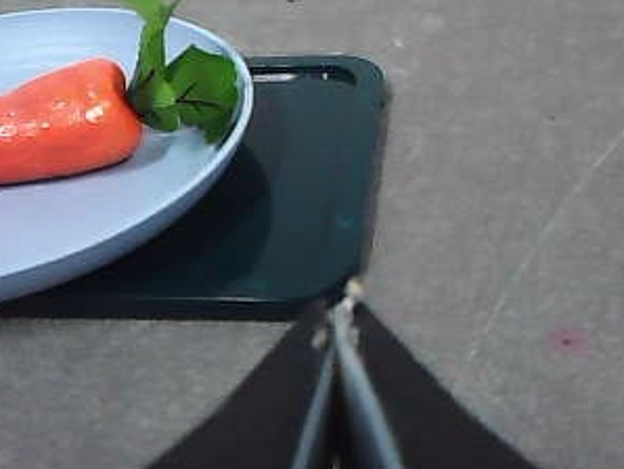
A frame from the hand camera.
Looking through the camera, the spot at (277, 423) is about 9.5 centimetres away.
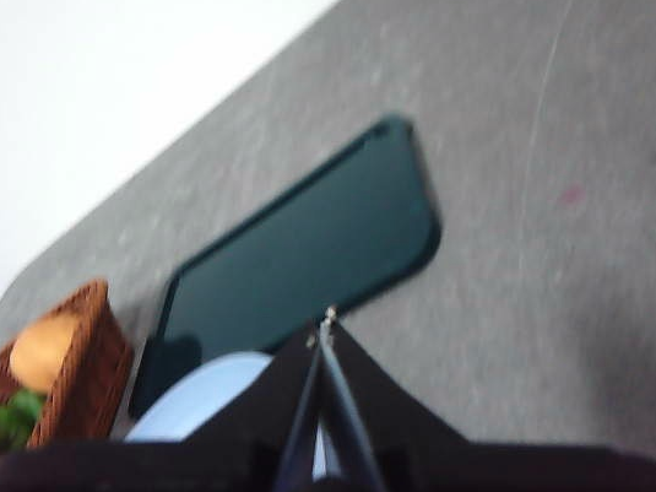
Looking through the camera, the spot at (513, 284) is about 25.3 centimetres away.
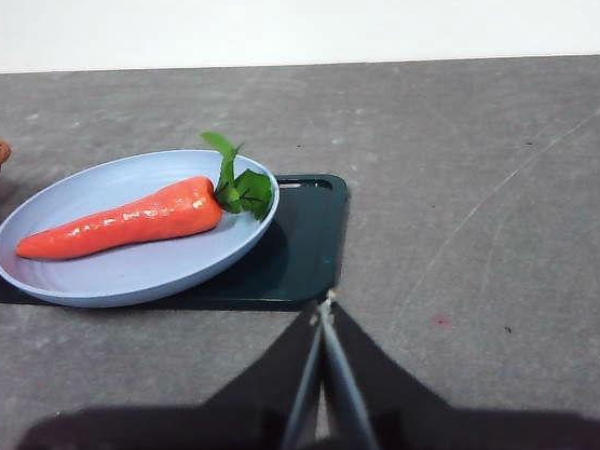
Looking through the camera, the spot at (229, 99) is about 63.2 centimetres away.
